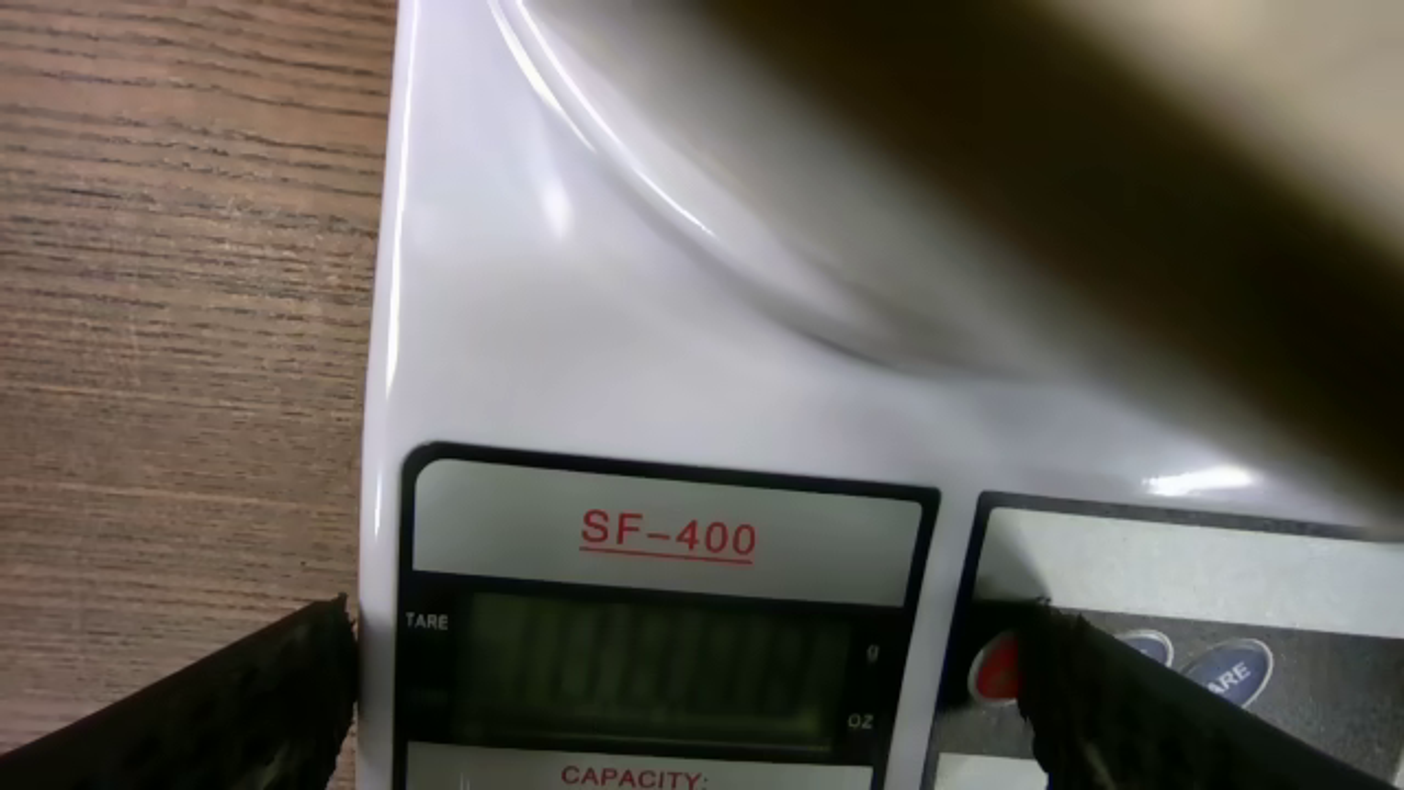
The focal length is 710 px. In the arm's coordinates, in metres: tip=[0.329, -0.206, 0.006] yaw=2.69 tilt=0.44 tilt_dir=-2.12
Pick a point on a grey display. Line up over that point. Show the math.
Grey display: at (637, 659)
Going straight down, the gripper lands at: (696, 648)
Error right in the picture ≈ -0.008 m
Error up in the picture ≈ 0.000 m
Picture right, in the arm's axes = (cos(yaw), sin(yaw)) = (cos(2.69), sin(2.69)) = (-0.900, 0.436)
Picture up, in the arm's axes = (-sin(yaw), cos(yaw)) = (-0.436, -0.900)
Move = error right · picture right + error up · picture up = -0.008 · (-0.900, 0.436) + 0.000 · (-0.436, -0.900) = (0.007, -0.003) m
New position = tip + move = (0.329, -0.206) + (0.007, -0.003) = (0.336, -0.209) m
Distance to move = √(0.007² + (-0.003)²) = 0.008 m
Lined up to begin with (within 0.02 m)? 0.008 < 0.02, so yes
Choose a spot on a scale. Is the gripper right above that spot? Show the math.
Scale: at (657, 328)
Going straight down, the gripper lands at: (696, 648)
Error right in the picture ≈ -0.006 m
Error up in the picture ≈ 0.042 m
Picture right, in the arm's axes = (cos(yaw), sin(yaw)) = (cos(2.69), sin(2.69)) = (-0.900, 0.436)
Picture up, in the arm's axes = (-sin(yaw), cos(yaw)) = (-0.436, -0.900)
Move = error right · picture right + error up · picture up = -0.006 · (-0.900, 0.436) + 0.042 · (-0.436, -0.900) = (-0.013, -0.040) m
New position = tip + move = (0.329, -0.206) + (-0.013, -0.040) = (0.316, -0.246) m
Distance to move = √((-0.013)² + (-0.040)²) = 0.042 m
Lined up (within 0.02 m)? 0.042 ≥ 0.02, so no
